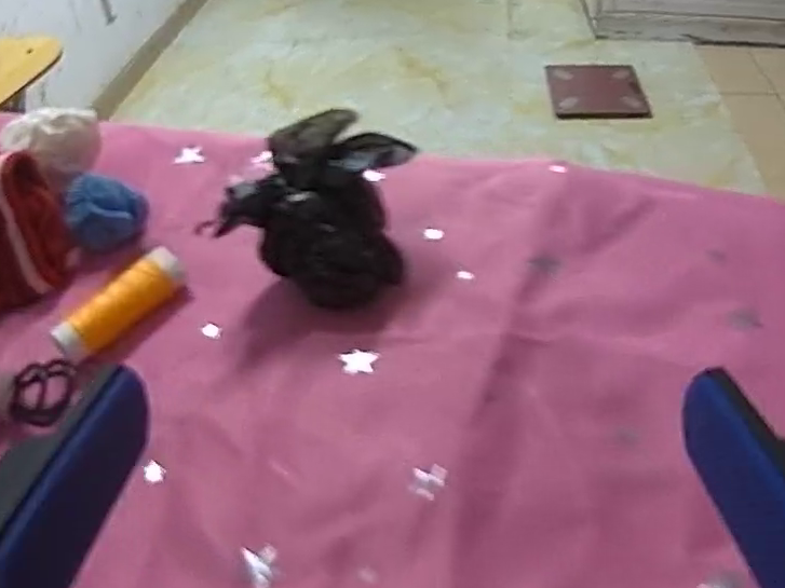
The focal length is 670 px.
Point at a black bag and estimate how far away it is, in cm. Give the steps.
Position in the image: (321, 219)
Edges: (283, 279), (386, 133)
Span in the image = √((386 − 283)² + (279 − 133)²) = 179 px
Real span ≈ 6.5 cm
Depth = focal length × real span / span in the image = 670 × 6.5 / 179 = 24.3 cm
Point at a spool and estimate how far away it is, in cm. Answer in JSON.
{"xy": [116, 314], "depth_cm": 22.4}
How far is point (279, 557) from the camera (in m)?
0.162
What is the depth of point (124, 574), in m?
0.156
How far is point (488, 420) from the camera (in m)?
0.192
